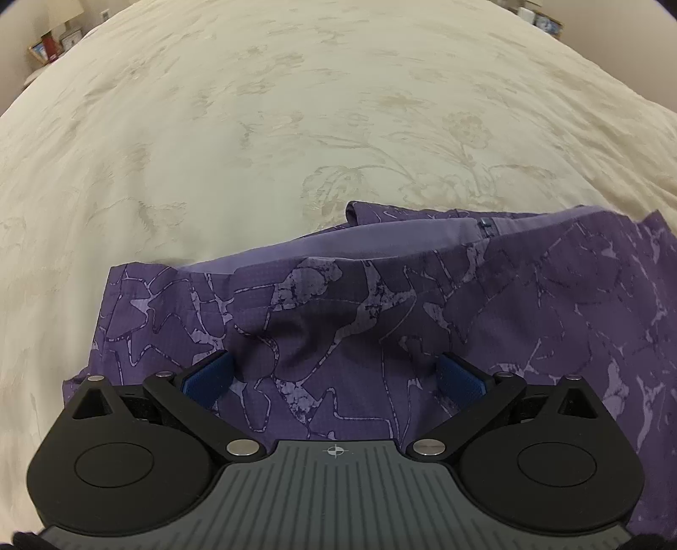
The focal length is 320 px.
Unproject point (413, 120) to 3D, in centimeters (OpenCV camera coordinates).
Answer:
(6.1, -13.3, 22.8)

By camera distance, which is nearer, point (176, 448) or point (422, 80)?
point (176, 448)

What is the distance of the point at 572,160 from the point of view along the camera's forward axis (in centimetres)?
21.6

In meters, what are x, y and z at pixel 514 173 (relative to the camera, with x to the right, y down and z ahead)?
(0.137, -0.086, 0.208)

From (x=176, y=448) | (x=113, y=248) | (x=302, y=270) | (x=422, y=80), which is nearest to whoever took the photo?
(x=176, y=448)

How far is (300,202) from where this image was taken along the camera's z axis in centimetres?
18.8

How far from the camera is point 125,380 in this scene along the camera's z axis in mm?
106

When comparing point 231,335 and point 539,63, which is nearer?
point 231,335

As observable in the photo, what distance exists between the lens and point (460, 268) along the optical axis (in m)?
0.124

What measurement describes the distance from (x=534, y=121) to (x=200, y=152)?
0.301 m

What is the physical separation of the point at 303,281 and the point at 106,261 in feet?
0.401

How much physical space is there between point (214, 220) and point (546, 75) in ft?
1.511

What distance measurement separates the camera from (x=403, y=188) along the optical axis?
0.197 m

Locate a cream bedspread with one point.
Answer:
[295,106]

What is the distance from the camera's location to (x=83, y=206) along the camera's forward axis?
0.507ft

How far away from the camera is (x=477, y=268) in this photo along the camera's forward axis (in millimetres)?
125

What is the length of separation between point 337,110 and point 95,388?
24.6 cm

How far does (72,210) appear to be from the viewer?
15.2 centimetres
